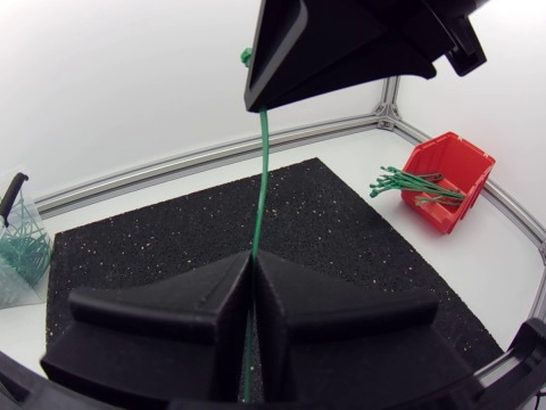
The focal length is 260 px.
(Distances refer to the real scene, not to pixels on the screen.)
the spot at <142, 22> to the spot at <142, 202> dist	14.3 inches
camera range gap the spot at <164, 29> over the spot at <255, 92>	10.9 inches
less depth (the spot at <317, 112> vs the spot at <206, 106>)	the spot at <206, 106>
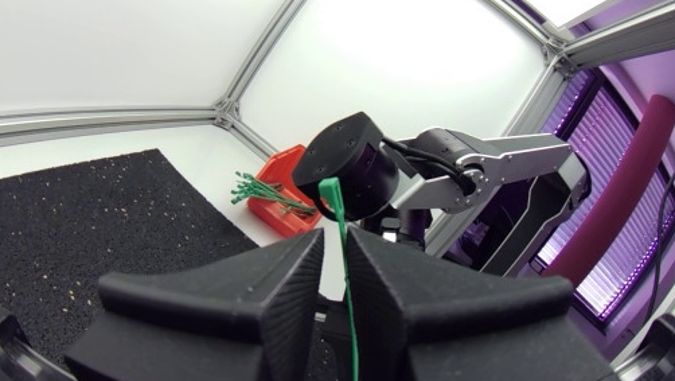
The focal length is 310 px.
the spot at <112, 58> to the spot at <344, 342> dist	22.6 inches
less depth (the spot at <112, 58> vs the spot at <560, 77>)	the spot at <112, 58>
